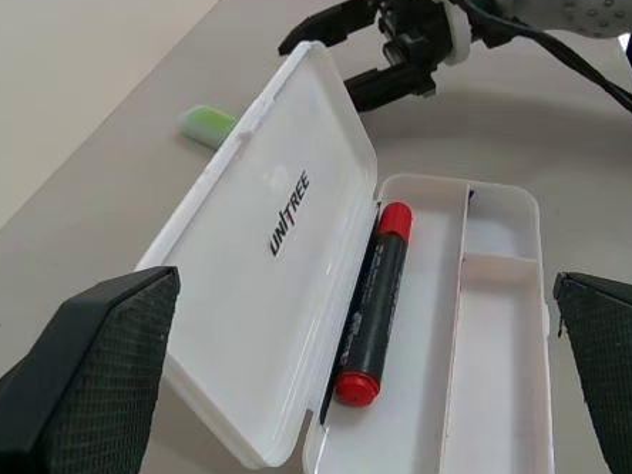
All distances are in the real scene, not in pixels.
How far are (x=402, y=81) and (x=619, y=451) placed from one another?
0.928 feet

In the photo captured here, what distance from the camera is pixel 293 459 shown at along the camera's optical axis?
19.4 cm

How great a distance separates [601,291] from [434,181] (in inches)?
8.67

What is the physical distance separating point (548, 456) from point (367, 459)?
0.060m

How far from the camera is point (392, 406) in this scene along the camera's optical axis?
0.209 metres

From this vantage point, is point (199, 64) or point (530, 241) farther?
point (199, 64)

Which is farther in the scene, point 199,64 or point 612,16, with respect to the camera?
point 199,64

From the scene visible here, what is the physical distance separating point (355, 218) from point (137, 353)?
0.204m

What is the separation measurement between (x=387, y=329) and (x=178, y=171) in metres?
0.173

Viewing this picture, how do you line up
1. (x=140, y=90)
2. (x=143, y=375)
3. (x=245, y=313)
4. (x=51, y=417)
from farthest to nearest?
1. (x=140, y=90)
2. (x=245, y=313)
3. (x=143, y=375)
4. (x=51, y=417)

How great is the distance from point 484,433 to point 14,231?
25.4cm

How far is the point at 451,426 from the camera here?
0.662 feet

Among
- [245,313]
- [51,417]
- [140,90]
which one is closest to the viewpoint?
[51,417]

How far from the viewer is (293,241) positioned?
22.9 cm

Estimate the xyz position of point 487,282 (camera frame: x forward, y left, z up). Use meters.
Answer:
(0.252, -0.078, -0.021)

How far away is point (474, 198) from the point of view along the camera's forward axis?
0.293m

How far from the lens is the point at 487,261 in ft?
0.826

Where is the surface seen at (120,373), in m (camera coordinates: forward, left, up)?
(0.075, 0.026, -0.018)

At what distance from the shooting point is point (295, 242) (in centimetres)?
23.0

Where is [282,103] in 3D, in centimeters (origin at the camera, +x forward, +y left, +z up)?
(23.2, 1.4, 5.5)

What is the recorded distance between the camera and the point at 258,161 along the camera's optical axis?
0.209 m

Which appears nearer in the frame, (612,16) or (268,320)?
(268,320)

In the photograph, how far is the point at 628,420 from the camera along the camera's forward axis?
7.7 centimetres
